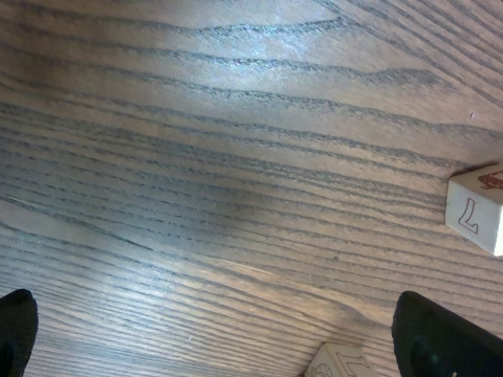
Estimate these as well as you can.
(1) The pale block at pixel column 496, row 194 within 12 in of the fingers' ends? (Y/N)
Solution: Y
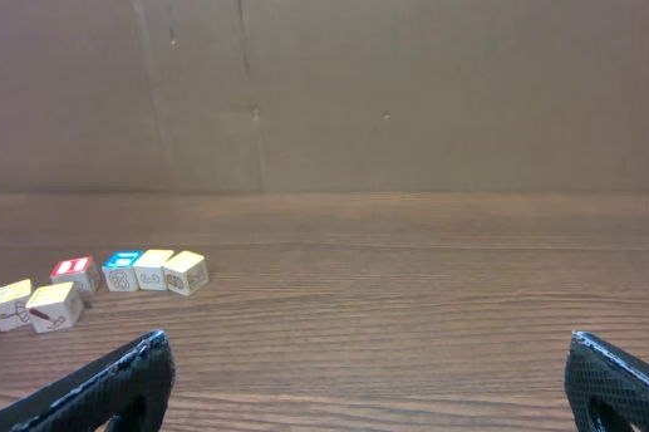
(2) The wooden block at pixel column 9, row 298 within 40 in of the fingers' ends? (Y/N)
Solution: Y
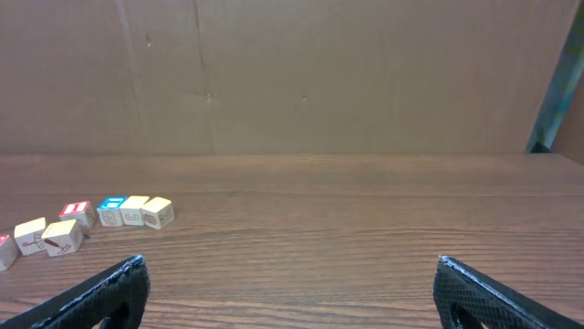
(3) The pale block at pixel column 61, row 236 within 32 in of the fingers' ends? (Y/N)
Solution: Y
